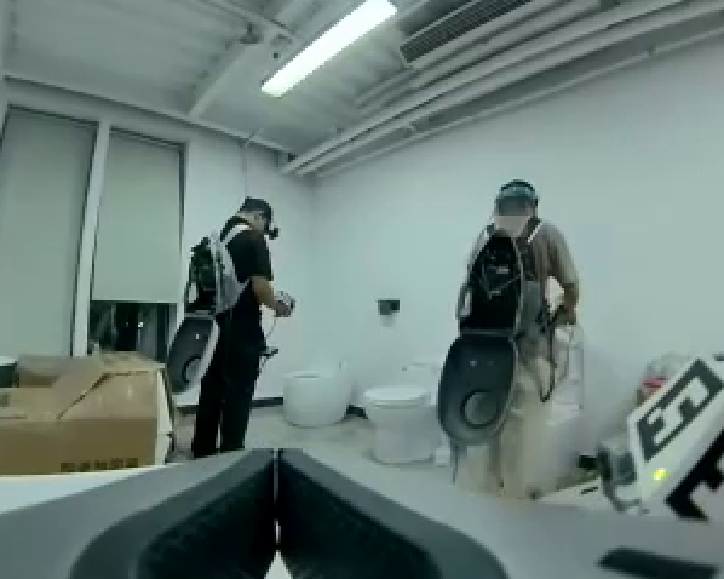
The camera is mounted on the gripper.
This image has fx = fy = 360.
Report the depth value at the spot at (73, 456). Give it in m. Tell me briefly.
Depth: 1.15 m.
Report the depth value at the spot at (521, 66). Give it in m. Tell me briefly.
Depth: 2.31 m.
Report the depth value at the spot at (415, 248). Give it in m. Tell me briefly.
Depth: 3.36 m.
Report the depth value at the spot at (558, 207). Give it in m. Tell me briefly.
Depth: 2.53 m.
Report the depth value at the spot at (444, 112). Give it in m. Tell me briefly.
Depth: 3.08 m.
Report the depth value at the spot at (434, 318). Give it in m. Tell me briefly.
Depth: 3.18 m.
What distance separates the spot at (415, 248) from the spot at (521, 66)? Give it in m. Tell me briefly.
Straight line: 1.70 m.
